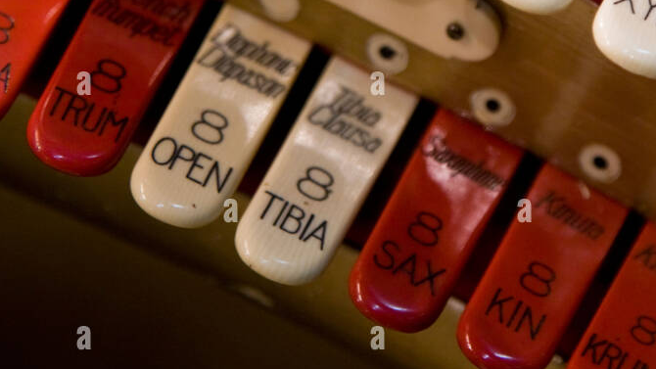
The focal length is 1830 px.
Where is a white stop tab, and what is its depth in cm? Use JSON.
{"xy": [216, 118], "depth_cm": 31.1}
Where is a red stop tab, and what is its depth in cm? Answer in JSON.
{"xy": [431, 223], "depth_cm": 31.2}
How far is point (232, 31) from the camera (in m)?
0.322
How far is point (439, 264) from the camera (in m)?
0.309
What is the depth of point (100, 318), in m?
0.366
